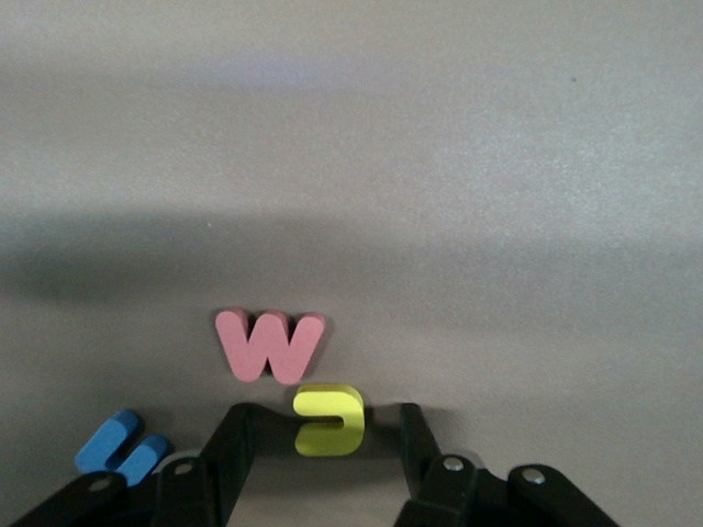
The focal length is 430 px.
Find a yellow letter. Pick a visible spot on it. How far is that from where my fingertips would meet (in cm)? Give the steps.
Where the fingertips would meet: at (326, 420), depth ≈ 16.4 cm
Yellow letter: at (319, 439), depth ≈ 14.5 cm
Forward = object depth - fingertip depth = 14.5 - 16.4 = -1.9 cm
Right of the fingertips ≈ -0.1 cm
Down from the fingertips ≈ 0.0 cm
Total distance = sqrt(forward^2 + right^2 + down^2) = sqrt((-1.9)^2 + (-0.1)^2 + 0.0^2) = 1.9 cm
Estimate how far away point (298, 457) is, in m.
0.155
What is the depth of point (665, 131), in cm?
13.9
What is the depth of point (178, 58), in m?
0.140
